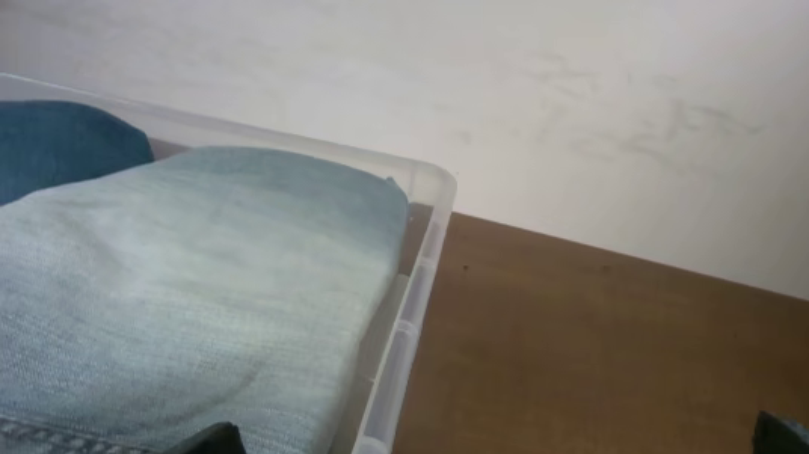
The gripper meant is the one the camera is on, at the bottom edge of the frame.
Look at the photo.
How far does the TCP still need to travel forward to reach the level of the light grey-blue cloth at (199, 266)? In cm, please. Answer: 12.2 centimeters
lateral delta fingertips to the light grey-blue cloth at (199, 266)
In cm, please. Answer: left by 12.3 centimeters
